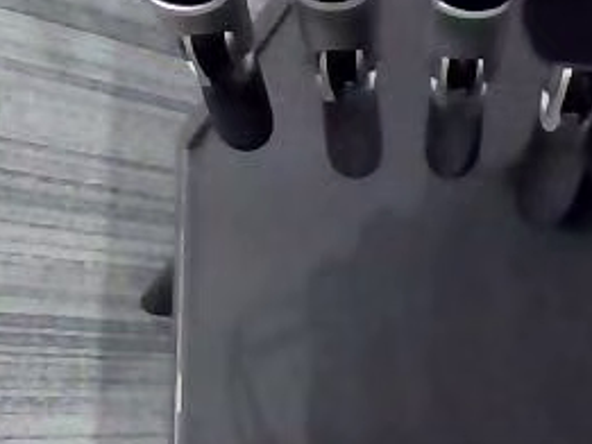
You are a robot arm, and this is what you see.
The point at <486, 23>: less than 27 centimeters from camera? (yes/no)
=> Yes.
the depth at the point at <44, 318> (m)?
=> ~0.65 meters.
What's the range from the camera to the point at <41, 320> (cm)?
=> ~65 centimeters.
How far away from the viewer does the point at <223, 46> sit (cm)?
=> ~15 centimeters.
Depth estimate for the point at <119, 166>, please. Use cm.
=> ~71 centimeters.
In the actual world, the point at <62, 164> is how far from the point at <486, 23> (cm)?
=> ~61 centimeters.
